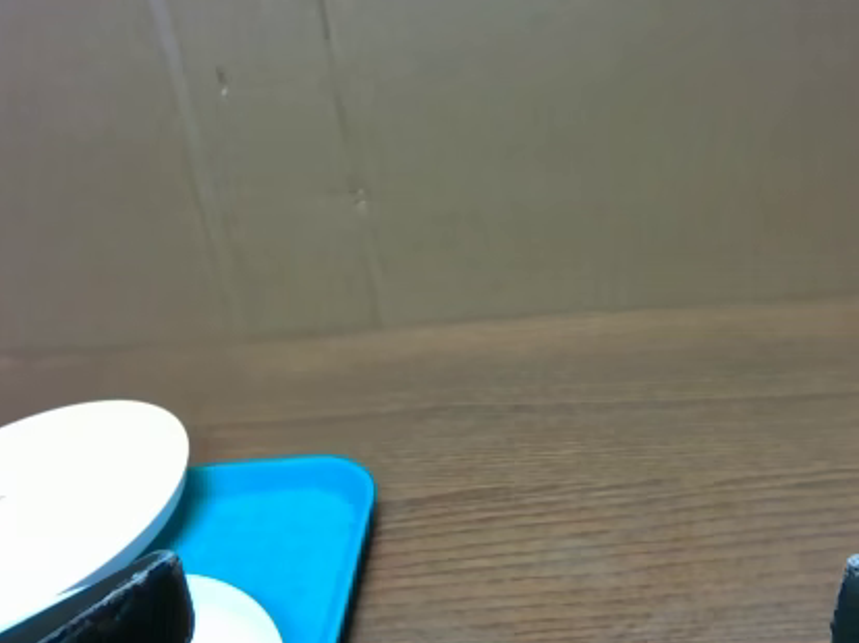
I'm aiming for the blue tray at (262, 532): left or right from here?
left
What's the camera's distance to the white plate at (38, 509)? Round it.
41 cm
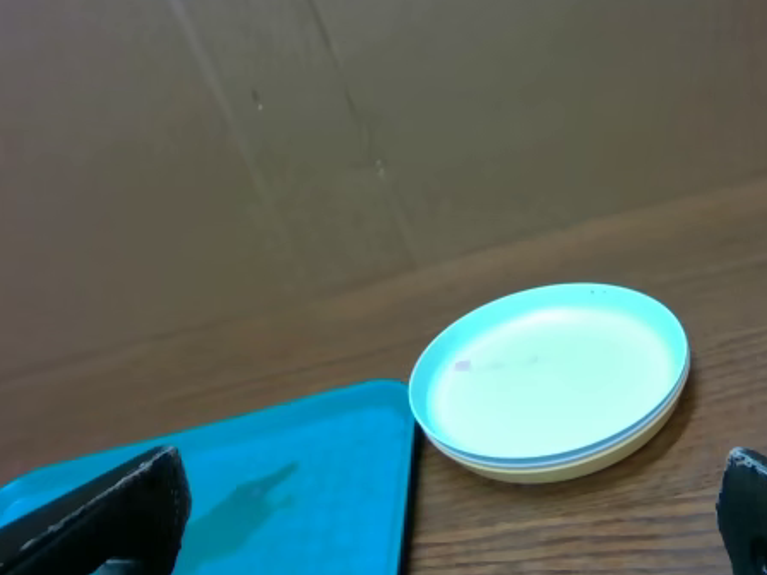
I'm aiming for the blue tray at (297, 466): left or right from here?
left
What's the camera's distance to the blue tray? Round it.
40 cm
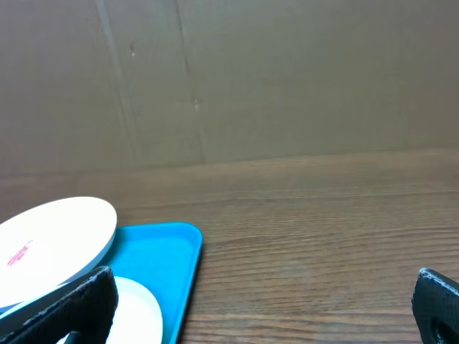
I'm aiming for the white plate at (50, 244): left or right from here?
left
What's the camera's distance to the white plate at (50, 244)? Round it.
41 cm
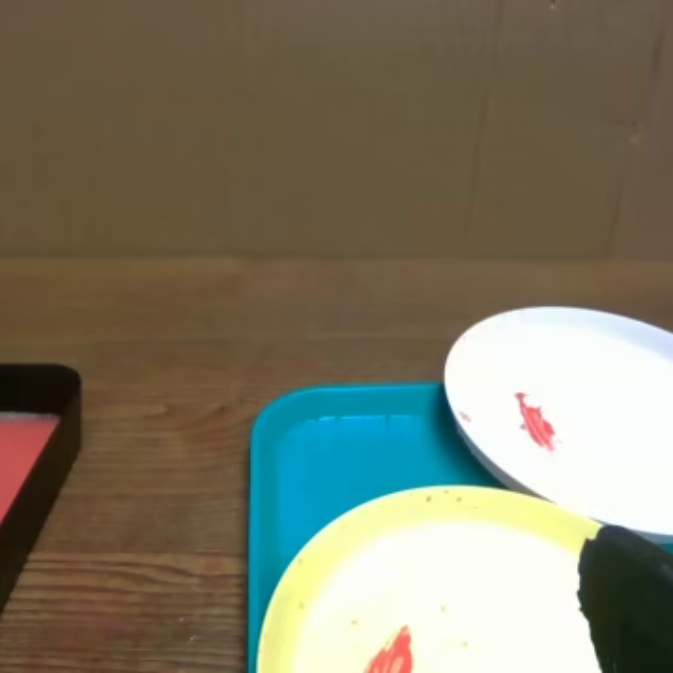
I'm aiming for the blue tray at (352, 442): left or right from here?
right
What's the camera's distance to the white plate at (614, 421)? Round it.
36 cm
